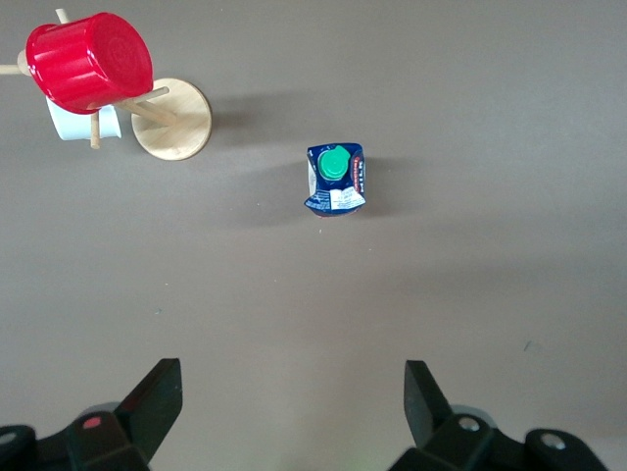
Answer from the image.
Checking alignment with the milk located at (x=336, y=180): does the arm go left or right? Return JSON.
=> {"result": "right"}
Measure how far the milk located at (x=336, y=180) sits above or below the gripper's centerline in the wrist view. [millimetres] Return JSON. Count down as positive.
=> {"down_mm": -104}
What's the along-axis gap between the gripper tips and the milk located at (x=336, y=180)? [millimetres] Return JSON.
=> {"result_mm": 252}
